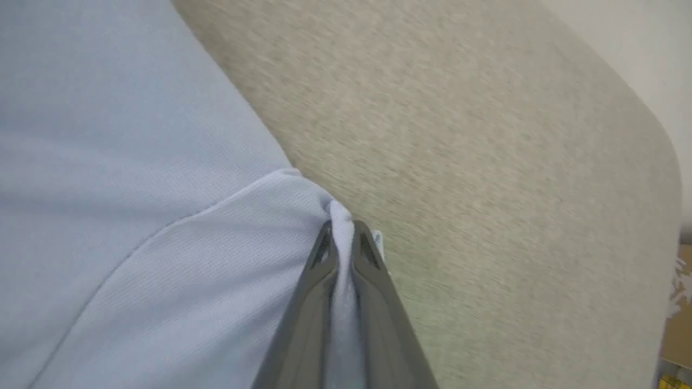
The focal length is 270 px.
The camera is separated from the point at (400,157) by 109 millimeters.
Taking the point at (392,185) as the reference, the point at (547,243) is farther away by 20 millimeters.
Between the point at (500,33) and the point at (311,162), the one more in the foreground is the point at (311,162).
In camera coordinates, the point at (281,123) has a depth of 96 millimeters.
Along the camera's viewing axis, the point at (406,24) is 117 millimeters out.
